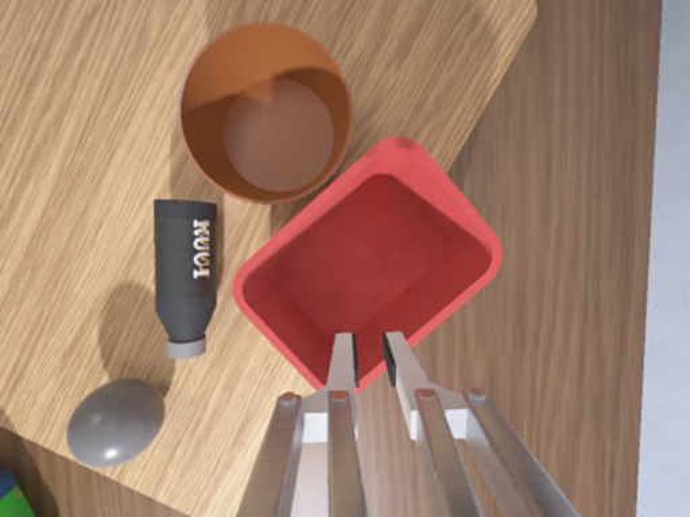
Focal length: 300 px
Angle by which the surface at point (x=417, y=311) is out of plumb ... 0°
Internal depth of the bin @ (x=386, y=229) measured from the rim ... 8.8 centimetres
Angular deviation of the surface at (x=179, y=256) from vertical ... 76°
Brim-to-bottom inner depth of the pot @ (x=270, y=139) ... 4.7 centimetres
